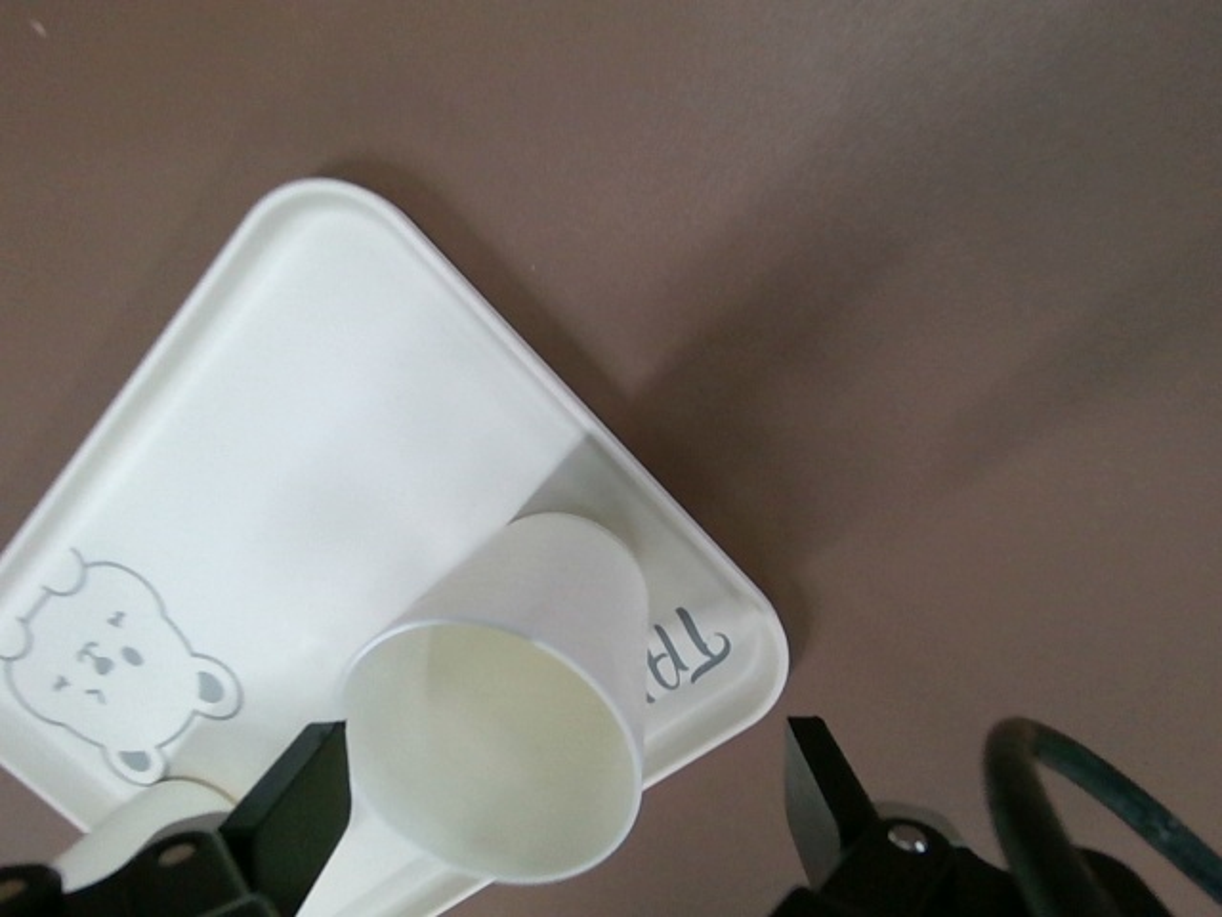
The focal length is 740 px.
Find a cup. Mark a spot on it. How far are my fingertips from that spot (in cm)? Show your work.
Where the fingertips would meet: at (566, 730), depth ≈ 16.4 cm
Cup: at (505, 736), depth ≈ 20.7 cm
Ahead = object depth - fingertip depth = 20.7 - 16.4 = 4.3 cm
Right of the fingertips ≈ -2.0 cm
Down from the fingertips ≈ 1.7 cm
Total distance = √(ahead² + right² + down²) = √(4.3² + (-2.0)² + 1.7²) = 5.0 cm
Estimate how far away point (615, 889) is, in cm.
30.0
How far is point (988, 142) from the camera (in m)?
0.186
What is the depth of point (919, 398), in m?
0.211
